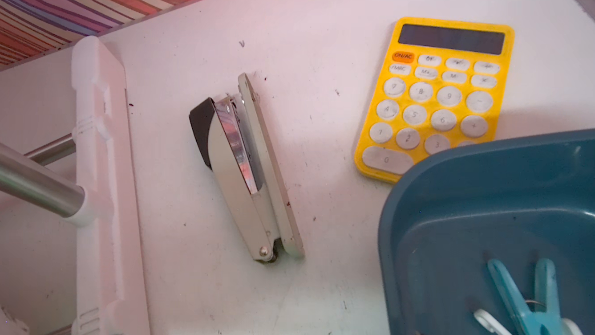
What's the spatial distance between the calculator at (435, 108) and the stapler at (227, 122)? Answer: 16.2cm.
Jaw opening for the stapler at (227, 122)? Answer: 5.0cm.
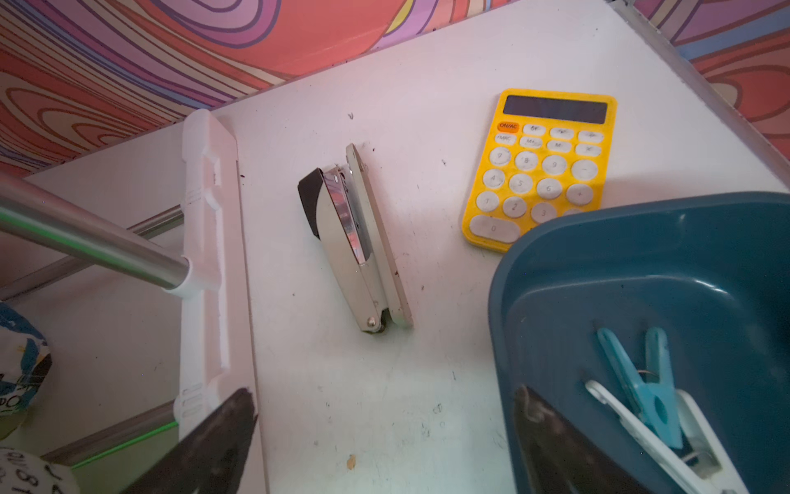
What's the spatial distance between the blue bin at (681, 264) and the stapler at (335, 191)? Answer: 23.6cm.
